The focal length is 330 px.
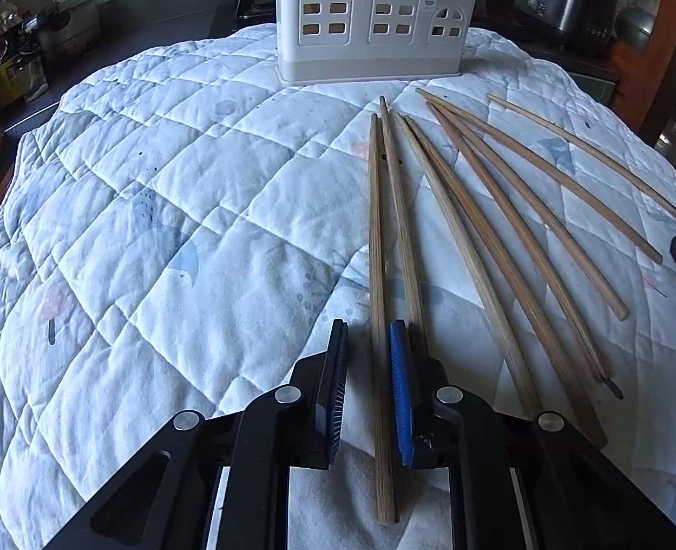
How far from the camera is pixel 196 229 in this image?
161 mm

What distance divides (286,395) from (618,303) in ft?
0.557

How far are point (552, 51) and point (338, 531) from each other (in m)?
0.941

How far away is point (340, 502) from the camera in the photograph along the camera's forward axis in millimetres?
93

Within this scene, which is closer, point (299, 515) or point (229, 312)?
point (299, 515)

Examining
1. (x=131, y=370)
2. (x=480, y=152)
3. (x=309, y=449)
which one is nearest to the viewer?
(x=309, y=449)

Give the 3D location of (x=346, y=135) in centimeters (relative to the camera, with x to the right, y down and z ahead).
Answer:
(0.4, -9.4, 21.2)

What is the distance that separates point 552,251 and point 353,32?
0.771 ft

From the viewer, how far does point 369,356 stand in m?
0.125

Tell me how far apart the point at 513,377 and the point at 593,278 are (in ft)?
0.270

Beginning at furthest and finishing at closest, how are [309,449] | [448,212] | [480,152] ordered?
[480,152] > [448,212] > [309,449]

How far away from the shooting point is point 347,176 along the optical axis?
186 mm

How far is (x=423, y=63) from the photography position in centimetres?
27.1

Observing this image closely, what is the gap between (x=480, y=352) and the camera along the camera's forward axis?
0.410ft

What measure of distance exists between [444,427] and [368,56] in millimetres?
295

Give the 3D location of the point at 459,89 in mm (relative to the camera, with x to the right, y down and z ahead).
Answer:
(116, -179, 272)

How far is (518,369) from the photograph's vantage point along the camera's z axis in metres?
0.117

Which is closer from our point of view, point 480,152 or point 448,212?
point 448,212

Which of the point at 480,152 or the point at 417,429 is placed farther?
the point at 480,152

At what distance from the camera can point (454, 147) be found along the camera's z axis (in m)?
0.208

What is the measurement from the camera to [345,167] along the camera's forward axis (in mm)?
191

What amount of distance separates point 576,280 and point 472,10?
280mm

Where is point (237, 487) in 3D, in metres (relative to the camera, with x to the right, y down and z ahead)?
(-0.020, 0.040, 0.051)
